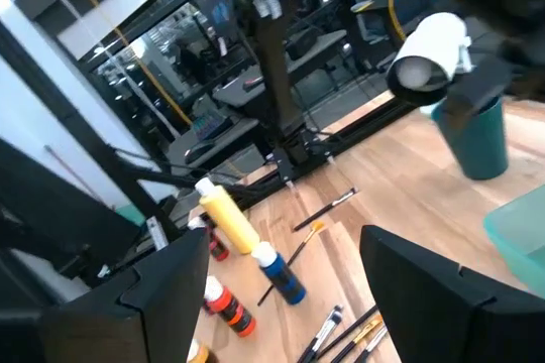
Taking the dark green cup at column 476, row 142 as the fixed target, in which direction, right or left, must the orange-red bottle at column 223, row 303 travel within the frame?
Right.
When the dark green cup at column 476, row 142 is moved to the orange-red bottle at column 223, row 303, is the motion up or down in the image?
Down.
